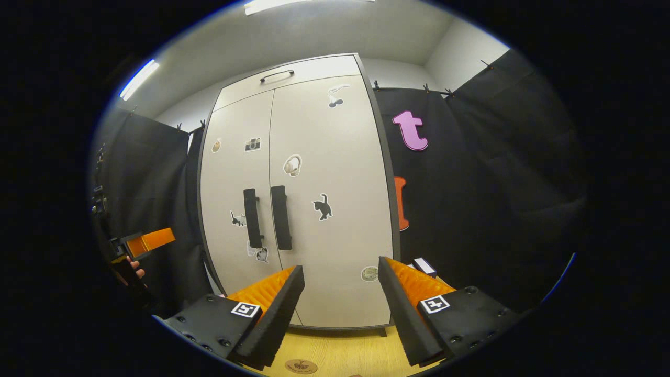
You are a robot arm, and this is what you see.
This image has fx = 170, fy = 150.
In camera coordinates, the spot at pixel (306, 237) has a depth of 327mm.
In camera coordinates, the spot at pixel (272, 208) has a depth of 338mm.
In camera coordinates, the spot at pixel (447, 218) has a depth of 763mm.
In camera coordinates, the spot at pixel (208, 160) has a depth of 378mm.
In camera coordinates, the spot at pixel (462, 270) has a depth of 725mm.
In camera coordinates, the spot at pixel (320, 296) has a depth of 313mm.
